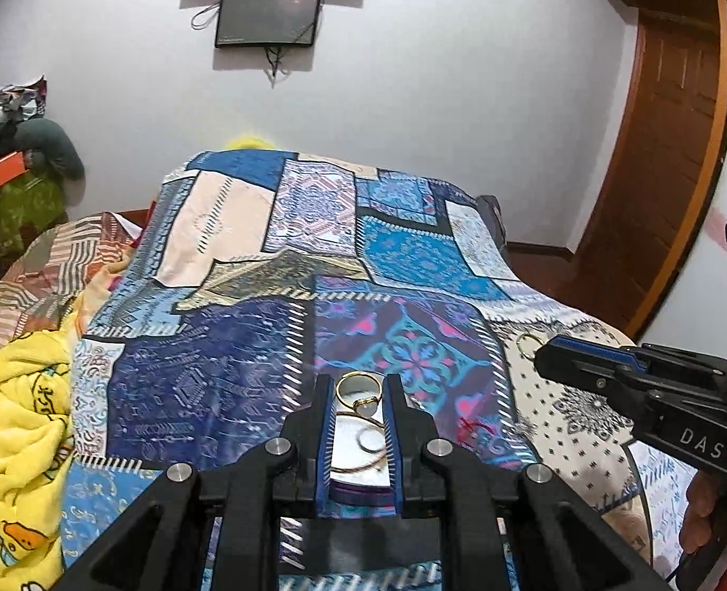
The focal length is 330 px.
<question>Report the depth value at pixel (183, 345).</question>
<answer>278 mm</answer>
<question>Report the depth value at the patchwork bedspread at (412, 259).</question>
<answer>602 mm</answer>
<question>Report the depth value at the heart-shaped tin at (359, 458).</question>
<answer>198 mm</answer>
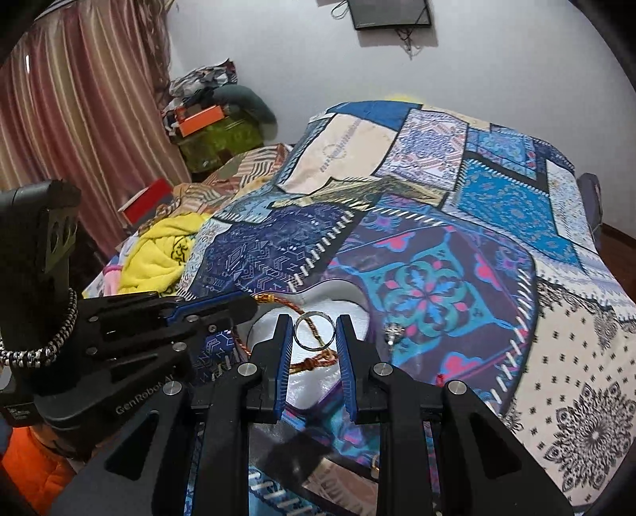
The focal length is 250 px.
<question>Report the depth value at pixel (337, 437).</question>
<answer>131 mm</answer>
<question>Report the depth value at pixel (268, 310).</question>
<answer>189 mm</answer>
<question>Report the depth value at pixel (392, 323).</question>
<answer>178 mm</answer>
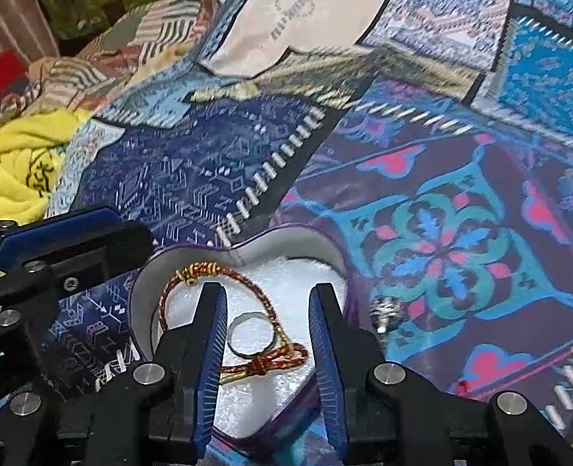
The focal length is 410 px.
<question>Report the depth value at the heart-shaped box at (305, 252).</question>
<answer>187 mm</answer>
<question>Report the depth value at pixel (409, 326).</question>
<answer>181 mm</answer>
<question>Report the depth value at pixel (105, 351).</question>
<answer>195 mm</answer>
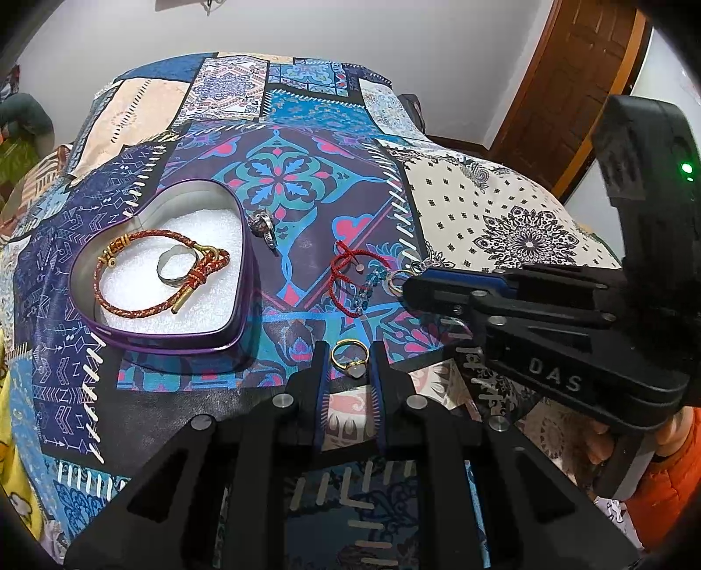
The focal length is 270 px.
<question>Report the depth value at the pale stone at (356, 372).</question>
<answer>122 mm</answer>
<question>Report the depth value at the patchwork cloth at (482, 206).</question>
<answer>245 mm</answer>
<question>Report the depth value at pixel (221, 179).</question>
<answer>165 mm</answer>
